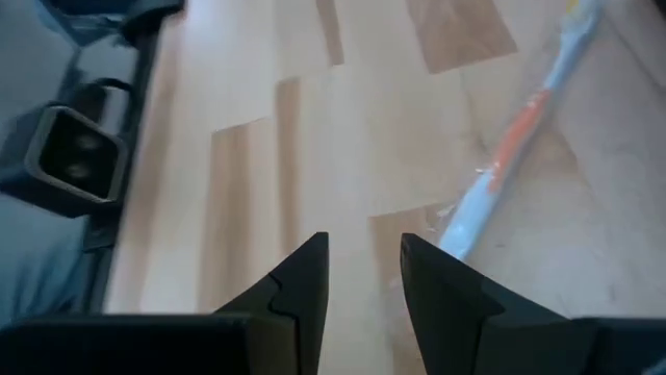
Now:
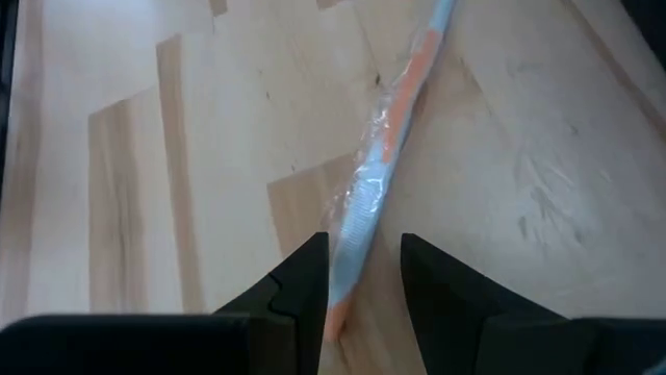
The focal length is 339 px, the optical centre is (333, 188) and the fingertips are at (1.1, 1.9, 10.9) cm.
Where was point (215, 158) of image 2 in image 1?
[322, 188]
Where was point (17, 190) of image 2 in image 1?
[143, 190]
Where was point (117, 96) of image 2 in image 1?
[237, 120]
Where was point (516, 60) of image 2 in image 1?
[613, 142]
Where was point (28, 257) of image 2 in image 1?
[147, 251]
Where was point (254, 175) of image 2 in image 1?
[357, 207]
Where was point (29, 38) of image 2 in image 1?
[168, 62]
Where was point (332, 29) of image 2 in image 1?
[439, 92]
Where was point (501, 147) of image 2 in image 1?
[591, 216]
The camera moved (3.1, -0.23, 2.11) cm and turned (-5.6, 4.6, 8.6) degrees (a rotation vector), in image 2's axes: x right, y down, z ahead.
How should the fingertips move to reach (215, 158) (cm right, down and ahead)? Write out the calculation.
Same point in image 1: (322, 188)
Lens distortion: small
Without the rotation = (322, 188) rotated by (5.6, -4.6, -8.6) degrees = (292, 158)
Disparity in x = 292 - 215 = 77 px
Pixels from centre = 292 - 333 = -41 px
Depth = (focal length * move right - pixels from centre * move ahead) / disparity = (339 * 3.1 - (-41) * 2.11) / 77 = (1050.9 - (-86.51)) / 77 = 1137.41 / 77 = 14.8 cm
Right of the camera = (x - centre x) * depth / focal length = (215 - 333) * 14.8 / 339 = -5.2 cm
Down from the camera = (y - centre y) * depth / focal length = (158 - 188) * 14.8 / 339 = -1.3 cm
From the fingertips = (right, down, depth) - fingertips = (-5.2, -1.3, 14.8) - (1.1, 1.9, 10.9) = (-6.3, -3.2, 3.9) cm
Between the fingers? no
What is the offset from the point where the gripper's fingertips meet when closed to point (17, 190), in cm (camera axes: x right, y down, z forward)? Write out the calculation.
Same point in image 1: (143, 190)
Lens distortion: small
Without the rotation = (143, 190) rotated by (5.6, -4.6, -8.6) degrees = (106, 188)
Disparity in x = 106 - 17 = 89 px
Pixels from centre = 106 - 333 = -227 px
Depth = (focal length * move right - pixels from centre * move ahead) / disparity = (339 * 3.1 - (-227) * 2.11) / 89 = (1050.9 - (-478.97)) / 89 = 1529.87 / 89 = 17.2 cm
Right of the camera ≈ -16.2 cm
Down from the camera ≈ 0.1 cm
From the fingertips = (right, down, depth) - fingertips = (-16.2, 0.1, 17.2) - (1.1, 1.9, 10.9) = (-17.3, -1.8, 6.3) cm
Between the fingers? no
